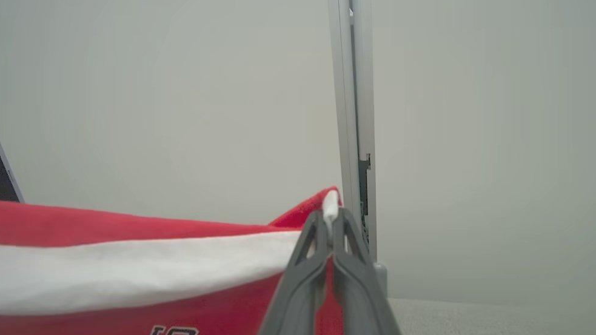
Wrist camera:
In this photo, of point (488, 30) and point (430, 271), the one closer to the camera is point (488, 30).
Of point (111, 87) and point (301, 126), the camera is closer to point (301, 126).
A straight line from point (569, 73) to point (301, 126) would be 479 millimeters long.
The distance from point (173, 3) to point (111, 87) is 245 millimeters.
